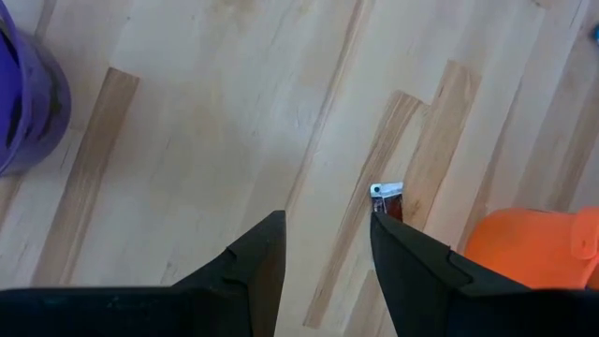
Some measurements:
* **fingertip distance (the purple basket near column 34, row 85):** 17.6 cm
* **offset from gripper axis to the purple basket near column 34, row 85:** left 15.5 cm, up 4.4 cm
